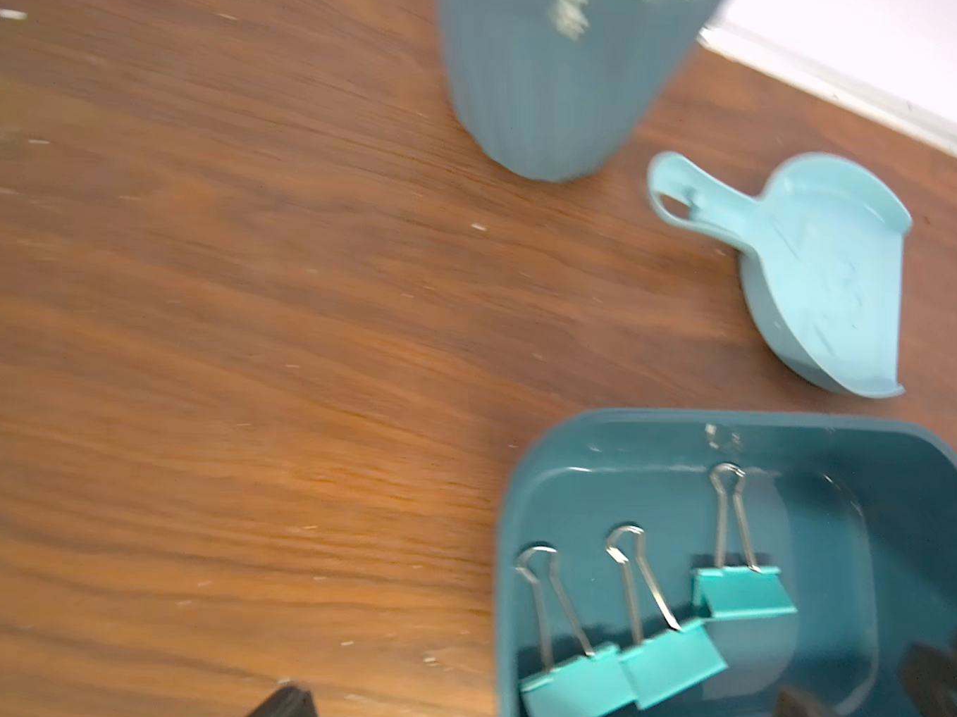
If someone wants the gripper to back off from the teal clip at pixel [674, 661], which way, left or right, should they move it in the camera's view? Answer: Left.
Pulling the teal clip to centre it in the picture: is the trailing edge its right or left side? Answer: Right.
